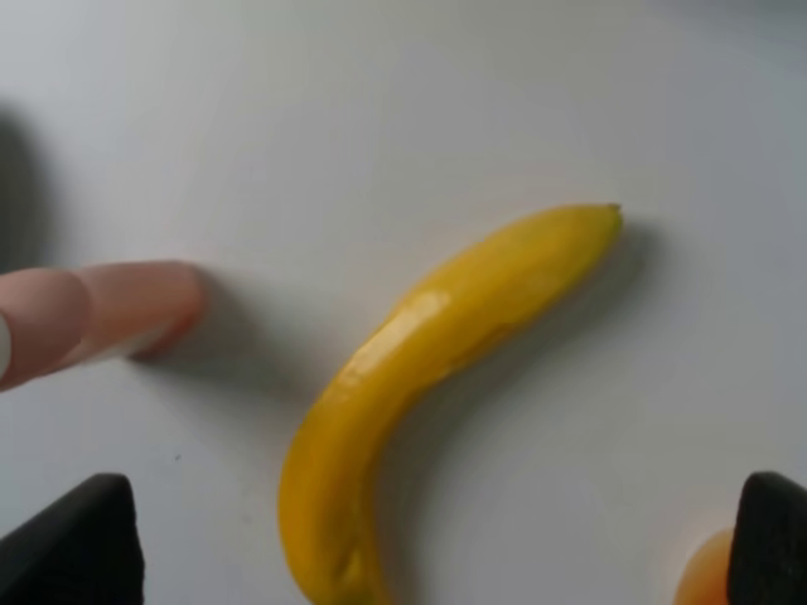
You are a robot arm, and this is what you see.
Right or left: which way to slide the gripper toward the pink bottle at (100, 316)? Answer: Left, judging by the image.
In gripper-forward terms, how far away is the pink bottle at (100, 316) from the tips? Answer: That'd be 0.124 m.
